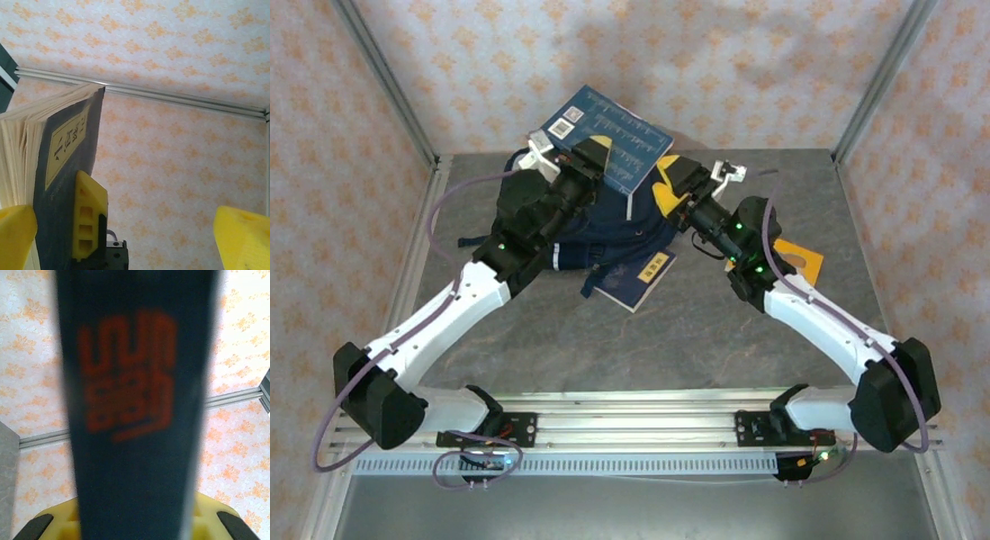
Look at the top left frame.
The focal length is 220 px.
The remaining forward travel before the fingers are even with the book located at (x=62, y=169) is 39 mm.
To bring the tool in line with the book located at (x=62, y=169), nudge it left.
